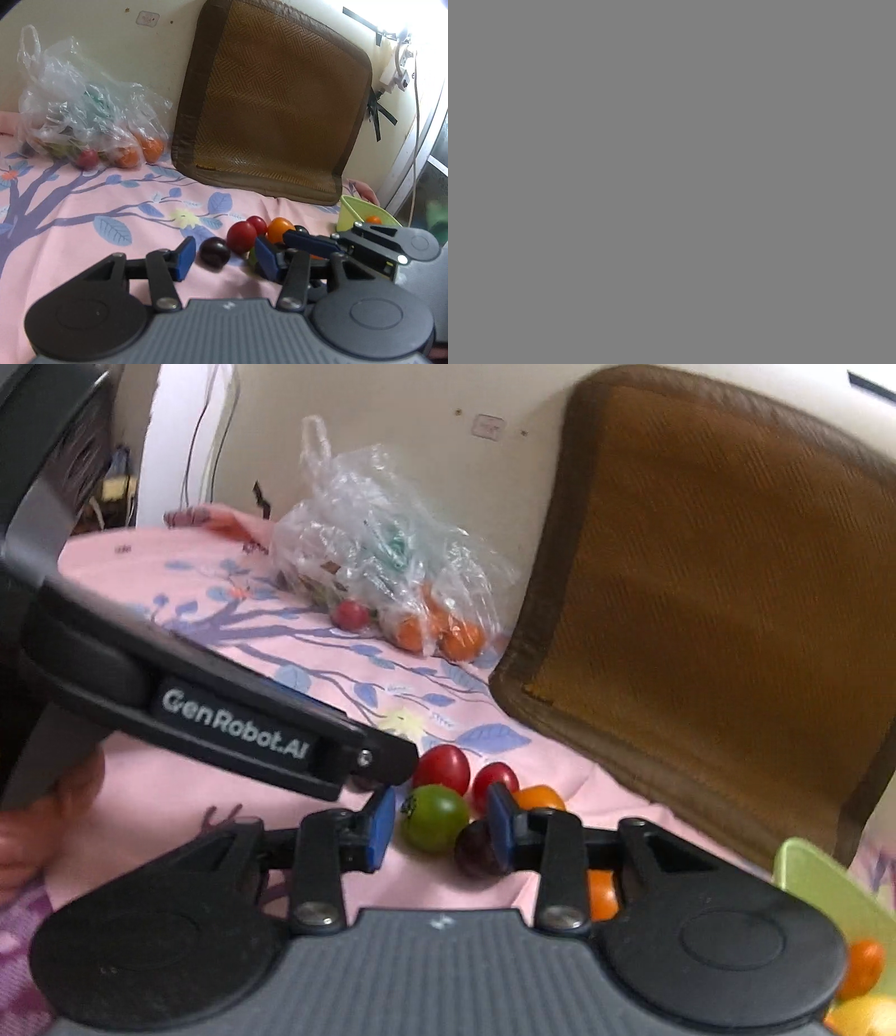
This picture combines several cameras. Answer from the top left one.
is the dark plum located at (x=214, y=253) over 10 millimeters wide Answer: yep
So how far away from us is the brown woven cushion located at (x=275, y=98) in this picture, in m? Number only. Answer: 0.33
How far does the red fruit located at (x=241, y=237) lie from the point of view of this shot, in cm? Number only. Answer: 19
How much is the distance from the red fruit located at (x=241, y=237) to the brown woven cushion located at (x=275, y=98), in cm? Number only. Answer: 26
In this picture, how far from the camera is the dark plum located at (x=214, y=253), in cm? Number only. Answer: 17
